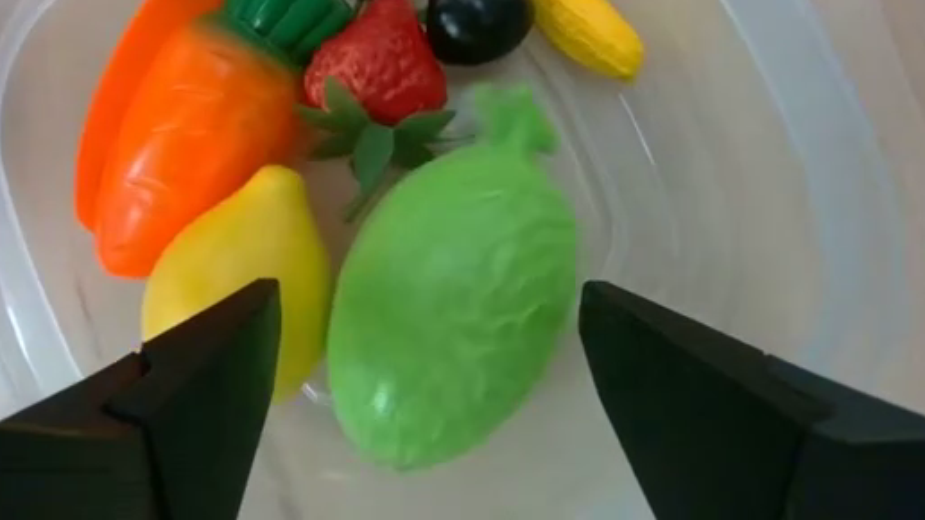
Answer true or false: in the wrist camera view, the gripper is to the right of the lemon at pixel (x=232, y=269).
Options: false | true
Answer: true
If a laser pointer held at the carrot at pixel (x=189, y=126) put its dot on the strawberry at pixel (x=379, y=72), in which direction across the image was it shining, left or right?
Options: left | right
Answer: right
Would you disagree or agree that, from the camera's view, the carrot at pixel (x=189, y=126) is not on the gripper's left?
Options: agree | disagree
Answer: disagree
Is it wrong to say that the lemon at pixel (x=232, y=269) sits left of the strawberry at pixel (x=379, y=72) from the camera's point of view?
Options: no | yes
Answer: no
